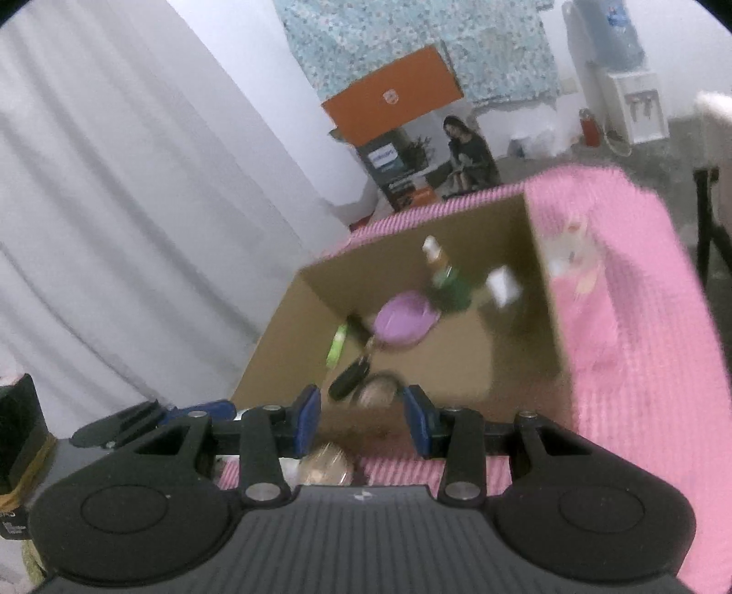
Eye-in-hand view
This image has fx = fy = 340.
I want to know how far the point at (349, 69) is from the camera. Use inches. Around 56 in.
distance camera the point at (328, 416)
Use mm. 251 mm, roughly.
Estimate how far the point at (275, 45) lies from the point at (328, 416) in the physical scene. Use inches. 73 in or so.
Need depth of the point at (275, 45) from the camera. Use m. About 1.31 m from the camera.
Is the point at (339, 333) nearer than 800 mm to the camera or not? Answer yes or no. yes
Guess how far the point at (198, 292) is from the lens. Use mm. About 1245 mm from the camera.
